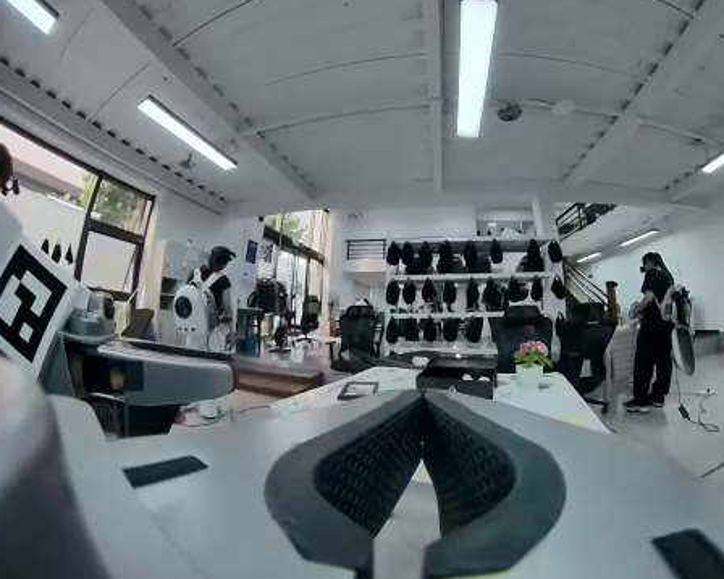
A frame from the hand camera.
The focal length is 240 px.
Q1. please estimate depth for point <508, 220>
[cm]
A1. About 492 centimetres.

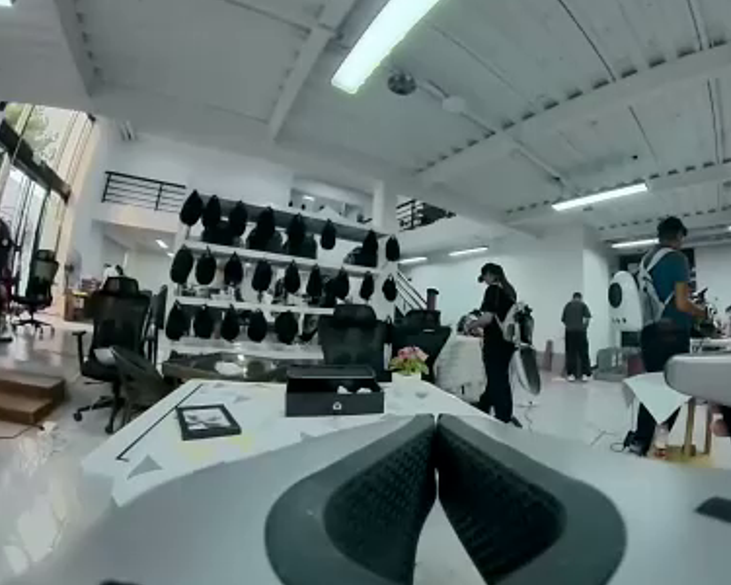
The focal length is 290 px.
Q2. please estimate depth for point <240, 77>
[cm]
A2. About 219 centimetres.

